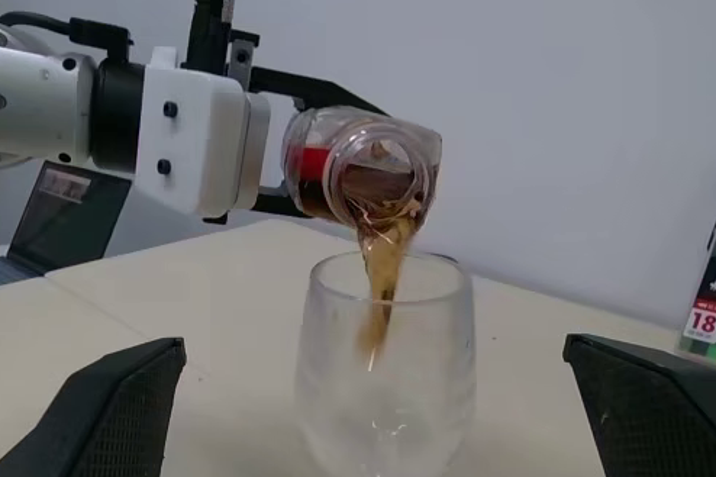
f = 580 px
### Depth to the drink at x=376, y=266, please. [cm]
~21.5 cm.

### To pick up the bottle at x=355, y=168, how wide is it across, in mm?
~44 mm.

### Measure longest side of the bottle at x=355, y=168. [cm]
~6.3 cm.

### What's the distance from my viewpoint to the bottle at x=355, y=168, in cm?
~21.4 cm.

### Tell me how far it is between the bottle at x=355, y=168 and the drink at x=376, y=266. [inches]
~1.5 in.

